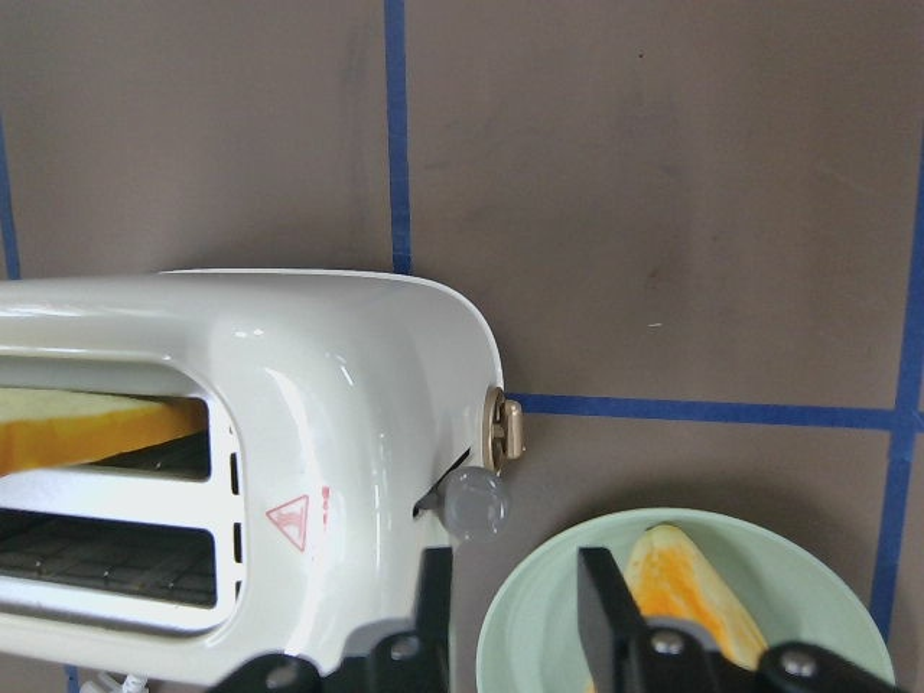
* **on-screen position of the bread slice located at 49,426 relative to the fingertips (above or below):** above
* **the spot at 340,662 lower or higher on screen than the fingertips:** lower
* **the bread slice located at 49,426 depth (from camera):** 0.166 m
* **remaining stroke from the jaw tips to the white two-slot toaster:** 0.077 m
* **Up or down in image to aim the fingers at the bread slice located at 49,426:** up
